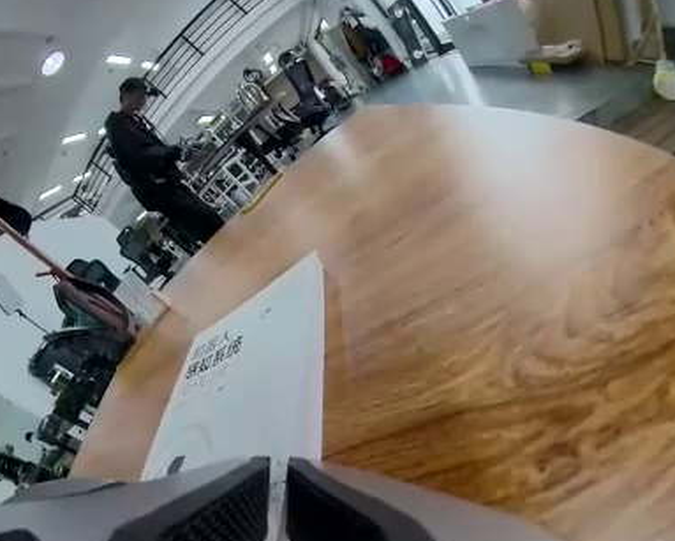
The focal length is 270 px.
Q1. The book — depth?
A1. Roughly 21.0 centimetres from the viewpoint.

